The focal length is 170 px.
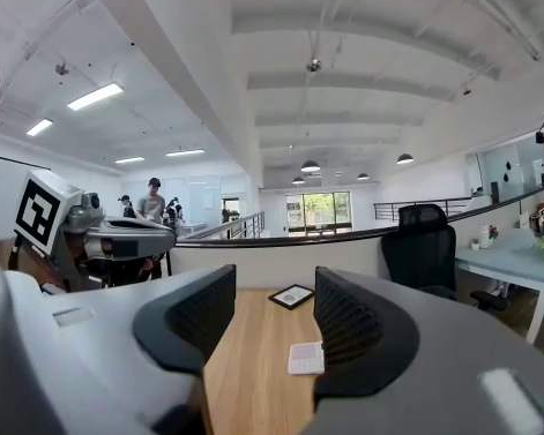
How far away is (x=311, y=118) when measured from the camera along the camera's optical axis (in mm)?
4307

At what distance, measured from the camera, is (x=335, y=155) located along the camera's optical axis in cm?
607.4

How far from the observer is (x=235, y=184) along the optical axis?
552.4 centimetres

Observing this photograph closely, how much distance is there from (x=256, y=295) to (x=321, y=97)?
428.9cm

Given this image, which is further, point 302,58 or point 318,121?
point 318,121

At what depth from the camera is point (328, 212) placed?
248.67 inches

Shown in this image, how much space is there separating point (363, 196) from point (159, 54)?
22.743 ft

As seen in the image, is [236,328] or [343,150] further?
[343,150]

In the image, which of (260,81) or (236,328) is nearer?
(236,328)

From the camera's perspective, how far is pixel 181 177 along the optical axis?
17.754 ft

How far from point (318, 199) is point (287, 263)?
5625 millimetres

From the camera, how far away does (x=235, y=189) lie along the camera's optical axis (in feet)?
18.159

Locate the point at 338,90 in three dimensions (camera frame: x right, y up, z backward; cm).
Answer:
(154.2, 282.0, -315.7)

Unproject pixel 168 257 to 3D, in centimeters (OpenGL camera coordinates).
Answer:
(-65.9, -27.6, -103.6)

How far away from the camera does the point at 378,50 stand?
188.9cm

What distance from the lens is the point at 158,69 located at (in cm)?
79.2

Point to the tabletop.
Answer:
(251, 391)

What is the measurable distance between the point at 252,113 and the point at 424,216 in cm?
443.3
